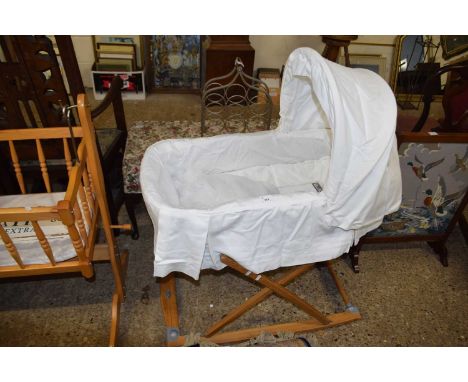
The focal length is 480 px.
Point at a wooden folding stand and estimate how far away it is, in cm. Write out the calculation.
Location: (254, 301)
Edge pixels: (164, 313), (350, 303)
Size in pixels = √((350 - 164)² + (313 - 303)²) = 186 px
Physical size ≈ 72.9 cm
Distance = focal length · physical size / size in pixels = 480 · 72.9 / 186 = 188.1 cm
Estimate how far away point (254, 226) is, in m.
1.599
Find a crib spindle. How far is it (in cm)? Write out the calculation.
Location: (74, 236)
Edge pixels: (61, 200), (89, 276)
Size in pixels = √((89 - 61)² + (276 - 200)²) = 81 px
Physical size ≈ 24.9 cm
Distance = focal length · physical size / size in pixels = 480 · 24.9 / 81 = 147.6 cm
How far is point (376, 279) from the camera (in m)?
2.166
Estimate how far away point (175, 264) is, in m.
1.639
